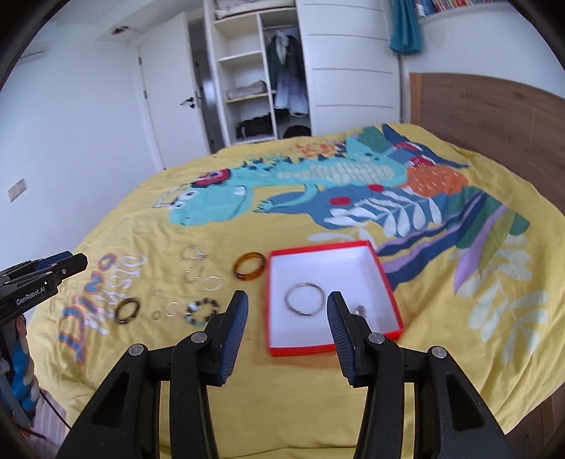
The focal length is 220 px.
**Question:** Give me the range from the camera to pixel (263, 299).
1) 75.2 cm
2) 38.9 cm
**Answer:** 2) 38.9 cm

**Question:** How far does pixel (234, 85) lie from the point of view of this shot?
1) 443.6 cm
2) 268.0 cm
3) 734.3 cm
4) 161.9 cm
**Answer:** 4) 161.9 cm

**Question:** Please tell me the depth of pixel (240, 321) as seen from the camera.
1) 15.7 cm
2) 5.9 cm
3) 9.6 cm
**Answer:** 3) 9.6 cm

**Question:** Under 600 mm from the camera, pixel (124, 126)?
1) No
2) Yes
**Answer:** 1) No

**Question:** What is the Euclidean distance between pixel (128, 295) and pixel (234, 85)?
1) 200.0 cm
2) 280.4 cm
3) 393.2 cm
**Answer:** 1) 200.0 cm

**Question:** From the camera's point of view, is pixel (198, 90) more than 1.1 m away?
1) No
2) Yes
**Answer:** 2) Yes

